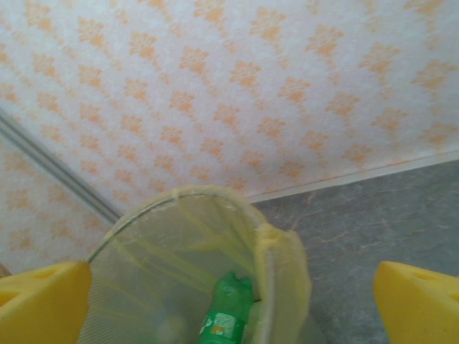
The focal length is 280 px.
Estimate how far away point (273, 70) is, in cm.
49.3
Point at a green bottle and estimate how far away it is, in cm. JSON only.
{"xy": [231, 312], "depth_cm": 37.8}
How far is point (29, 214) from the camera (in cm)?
67.5
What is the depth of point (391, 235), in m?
0.468
